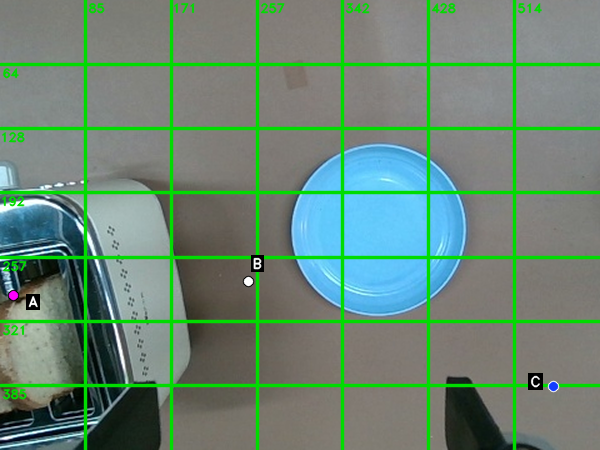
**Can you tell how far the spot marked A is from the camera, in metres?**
0.414

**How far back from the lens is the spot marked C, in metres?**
0.590

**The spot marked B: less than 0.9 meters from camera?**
yes

